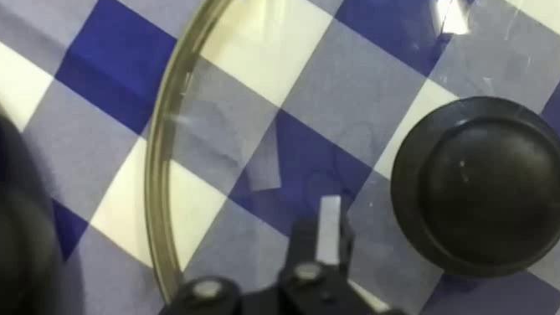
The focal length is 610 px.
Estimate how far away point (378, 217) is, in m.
0.24
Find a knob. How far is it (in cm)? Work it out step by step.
Pixel: (484, 187)
Edge pixels: (421, 119), (544, 256)
Apparent span = sqrt((544 - 421)**2 + (256 - 119)**2) = 184 px
True span ~ 5.6 cm
Distance = focal length * true span / apparent span = 610 * 5.6 / 184 = 18.6 cm
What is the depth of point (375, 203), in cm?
23.8
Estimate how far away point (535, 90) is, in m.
0.23
